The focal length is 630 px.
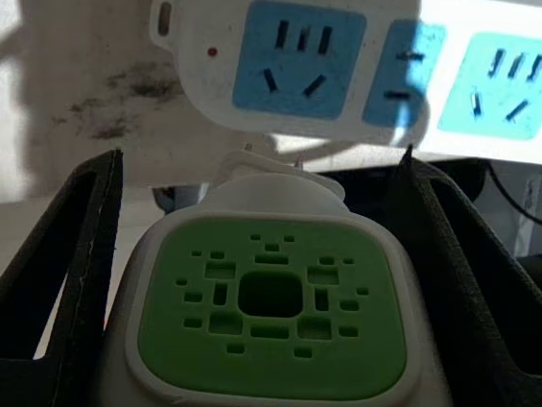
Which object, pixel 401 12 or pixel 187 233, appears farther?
pixel 401 12

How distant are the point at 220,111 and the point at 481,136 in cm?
8.5

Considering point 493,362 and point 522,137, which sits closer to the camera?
point 493,362

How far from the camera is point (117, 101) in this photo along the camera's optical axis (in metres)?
0.216

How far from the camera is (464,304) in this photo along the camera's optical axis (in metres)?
0.085

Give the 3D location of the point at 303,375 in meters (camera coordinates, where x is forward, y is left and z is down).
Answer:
(0.075, -0.004, 0.020)

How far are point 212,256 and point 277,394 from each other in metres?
0.024

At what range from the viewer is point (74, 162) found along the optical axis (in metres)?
0.230

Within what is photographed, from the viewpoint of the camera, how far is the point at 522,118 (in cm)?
20.6

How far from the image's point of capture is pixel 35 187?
234 mm

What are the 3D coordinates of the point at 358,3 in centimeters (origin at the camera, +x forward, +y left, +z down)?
(17.7, -2.4, -5.6)

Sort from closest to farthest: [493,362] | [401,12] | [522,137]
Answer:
[493,362] < [401,12] < [522,137]

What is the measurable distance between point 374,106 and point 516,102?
4.5 cm

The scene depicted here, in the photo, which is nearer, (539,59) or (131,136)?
(539,59)

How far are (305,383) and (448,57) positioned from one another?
0.141 m

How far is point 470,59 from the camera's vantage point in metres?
0.192

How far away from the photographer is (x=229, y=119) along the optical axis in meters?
0.193

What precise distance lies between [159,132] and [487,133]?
4.39 inches

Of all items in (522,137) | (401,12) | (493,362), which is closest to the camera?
(493,362)

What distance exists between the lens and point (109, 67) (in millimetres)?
209

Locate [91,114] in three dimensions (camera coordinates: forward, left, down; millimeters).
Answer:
(218, 65, -32)

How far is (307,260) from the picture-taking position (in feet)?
0.294
